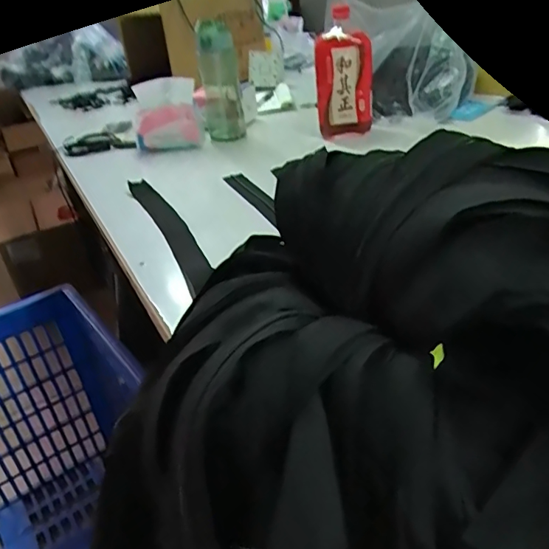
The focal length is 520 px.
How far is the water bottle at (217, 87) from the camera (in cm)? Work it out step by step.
Edges: (211, 18), (227, 141)
Physical span ≈ 22.9 cm
Span in the image = √((227 − 211)² + (141 − 18)²) = 124 px
Distance = focal length × physical span ÷ span in the image = 520 × 22.9 ÷ 124 = 96.0 cm
